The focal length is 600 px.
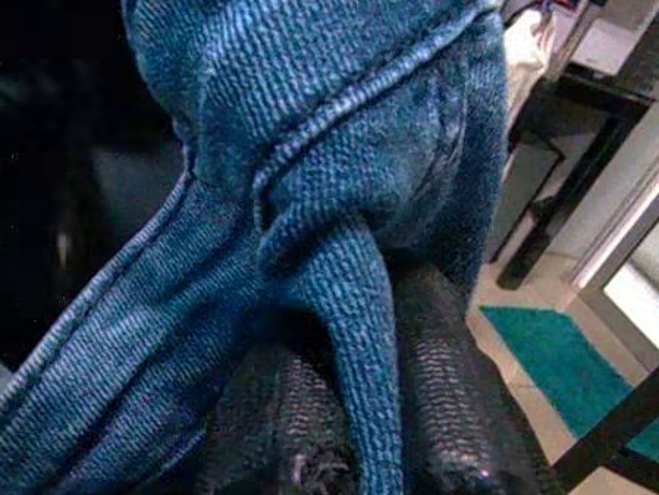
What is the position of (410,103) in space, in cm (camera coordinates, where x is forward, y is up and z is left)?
(7.1, 1.7, -1.0)

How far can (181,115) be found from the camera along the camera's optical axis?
3.40 inches

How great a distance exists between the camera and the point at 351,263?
0.212 ft

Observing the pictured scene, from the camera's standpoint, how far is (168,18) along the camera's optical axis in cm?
7.3

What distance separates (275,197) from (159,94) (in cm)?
3.3

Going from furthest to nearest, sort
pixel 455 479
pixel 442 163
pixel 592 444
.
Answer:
1. pixel 592 444
2. pixel 442 163
3. pixel 455 479

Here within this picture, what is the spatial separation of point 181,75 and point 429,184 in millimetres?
37

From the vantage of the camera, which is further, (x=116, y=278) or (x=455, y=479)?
(x=116, y=278)

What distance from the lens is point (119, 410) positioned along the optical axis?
0.314 ft

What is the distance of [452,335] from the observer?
0.073 m

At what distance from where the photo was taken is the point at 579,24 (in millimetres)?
917

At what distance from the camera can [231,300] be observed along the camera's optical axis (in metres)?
0.095

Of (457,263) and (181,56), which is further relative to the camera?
(457,263)

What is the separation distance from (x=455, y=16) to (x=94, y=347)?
7.3 centimetres

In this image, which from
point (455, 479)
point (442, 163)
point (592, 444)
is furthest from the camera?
point (592, 444)

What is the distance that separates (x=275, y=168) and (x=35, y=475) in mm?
69

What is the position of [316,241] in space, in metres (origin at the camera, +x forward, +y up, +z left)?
(0.066, 0.001, 0.002)

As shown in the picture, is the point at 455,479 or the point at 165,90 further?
the point at 165,90

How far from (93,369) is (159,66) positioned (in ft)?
0.159

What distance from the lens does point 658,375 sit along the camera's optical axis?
69.4cm

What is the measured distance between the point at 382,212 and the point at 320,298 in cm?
1.2

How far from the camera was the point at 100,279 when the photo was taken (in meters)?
0.098

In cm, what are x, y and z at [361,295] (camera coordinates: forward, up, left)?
(6.4, -0.5, -0.3)
